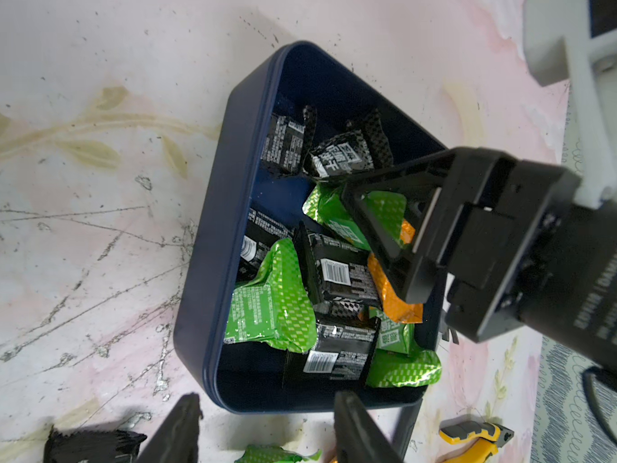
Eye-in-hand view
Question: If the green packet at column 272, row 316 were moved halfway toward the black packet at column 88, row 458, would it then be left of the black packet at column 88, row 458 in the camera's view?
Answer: No

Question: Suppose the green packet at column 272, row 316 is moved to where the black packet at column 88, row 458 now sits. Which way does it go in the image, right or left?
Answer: Left

